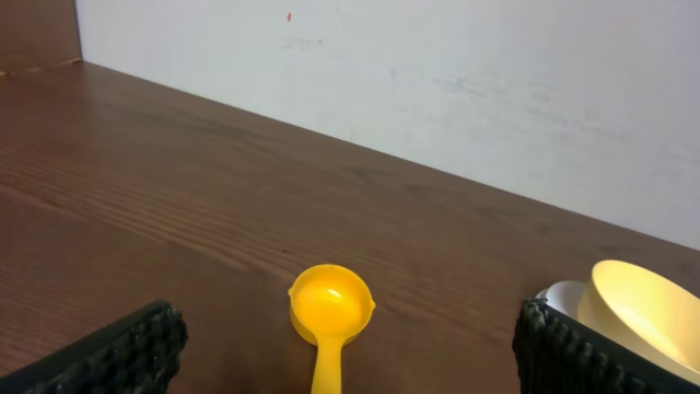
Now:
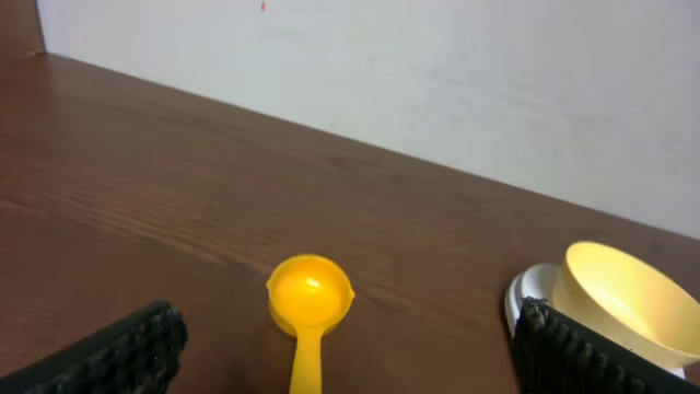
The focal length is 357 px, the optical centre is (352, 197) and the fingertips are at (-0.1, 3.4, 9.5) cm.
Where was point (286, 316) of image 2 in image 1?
[307, 325]
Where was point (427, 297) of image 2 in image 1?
[446, 310]
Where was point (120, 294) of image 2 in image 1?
[147, 296]
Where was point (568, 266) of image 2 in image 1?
[594, 284]
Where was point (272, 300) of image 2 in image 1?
[294, 308]
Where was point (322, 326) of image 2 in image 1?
[342, 336]
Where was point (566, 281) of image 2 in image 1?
[591, 300]
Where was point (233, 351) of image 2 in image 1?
[254, 357]
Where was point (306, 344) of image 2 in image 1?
[327, 354]
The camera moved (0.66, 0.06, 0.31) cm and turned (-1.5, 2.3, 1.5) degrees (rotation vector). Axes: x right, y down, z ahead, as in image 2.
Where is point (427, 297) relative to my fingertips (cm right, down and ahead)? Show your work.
Same point in image 1: (446, 310)
Lens distortion: small
Corrected for the turn = (446, 310) rotated by (1.5, -2.3, -1.5) degrees = (433, 296)
Disparity in x = 433 - 427 = 6 px, too small to triangulate
Depth by eye ≈ 34.1 cm
Right of the camera = (x - centre x) × depth / focal length = (427 - 352) × 34.1 / 357 = 7.2 cm
Down from the camera = (y - centre y) × depth / focal length = (297 - 197) × 34.1 / 357 = 9.6 cm
From the fingertips = (right, down, depth) - fingertips = (7.2, 9.6, 34.1) - (-0.1, 3.4, 9.5) = (7.3, 6.2, 24.6) cm
Between the fingers? no
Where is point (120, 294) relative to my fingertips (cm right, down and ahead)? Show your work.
Same point in image 1: (147, 296)
Lens distortion: small
Corrected for the turn = (147, 296) rotated by (1.5, -2.3, -1.5) degrees = (132, 294)
Disparity in x = 132 - 120 = 12 px
Pixels from centre = 132 - 352 = -220 px
Depth = (focal length × move right - pixels from centre × move ahead) / disparity = (357 × 0.66 - (-220) × 0.31) / 12 = (235.62 - (-68.2)) / 12 = 303.82 / 12 = 25.3 cm
Right of the camera ≈ -16.6 cm
Down from the camera ≈ 7.0 cm
From the fingertips = (right, down, depth) - fingertips = (-16.6, 7.0, 25.3) - (-0.1, 3.4, 9.5) = (-16.5, 3.6, 15.8) cm
Between the fingers? no
